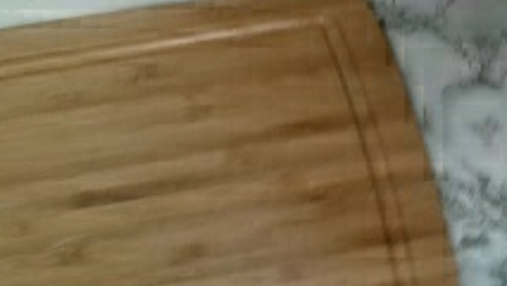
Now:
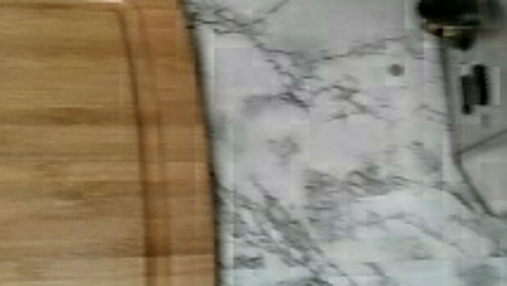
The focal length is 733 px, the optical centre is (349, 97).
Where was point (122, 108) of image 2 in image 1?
[341, 114]
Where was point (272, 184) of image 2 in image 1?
[482, 165]
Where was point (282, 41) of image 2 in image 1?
[463, 30]
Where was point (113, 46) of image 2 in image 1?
[322, 60]
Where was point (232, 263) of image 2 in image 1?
[459, 245]
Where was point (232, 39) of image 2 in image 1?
[418, 37]
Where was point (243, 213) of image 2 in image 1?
[460, 197]
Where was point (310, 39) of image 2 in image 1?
[490, 25]
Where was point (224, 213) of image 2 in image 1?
[444, 199]
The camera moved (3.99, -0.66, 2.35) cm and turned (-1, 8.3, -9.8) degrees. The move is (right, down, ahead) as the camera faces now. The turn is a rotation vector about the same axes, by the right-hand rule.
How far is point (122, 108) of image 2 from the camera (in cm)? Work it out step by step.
Match in image 1: (341, 114)
Lens distortion: small
Corrected for the turn = (341, 114) rotated by (1, -8.3, 9.8) degrees = (233, 91)
Parallax in x = 233 - 122 = 111 px
Pixels from centre = 233 - 349 = -116 px
Depth = (focal length × move right - pixels from centre × move ahead) / parallax = (733 × 3.99 - (-116) × 2.35) / 111 = (2924.67 - (-272.6)) / 111 = 3197.27 / 111 = 28.8 cm
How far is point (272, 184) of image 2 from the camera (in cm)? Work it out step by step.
Match in image 1: (482, 165)
Lens distortion: small
Corrected for the turn = (482, 165) rotated by (1, -8.3, 9.8) degrees = (363, 164)
Parallax in x = 363 - 272 = 91 px
Pixels from centre = 363 - 349 = 14 px
Depth = (focal length × move right - pixels from centre × move ahead) / parallax = (733 × 3.99 - 14 × 2.35) / 91 = (2924.67 - 32.9) / 91 = 2891.77 / 91 = 31.8 cm
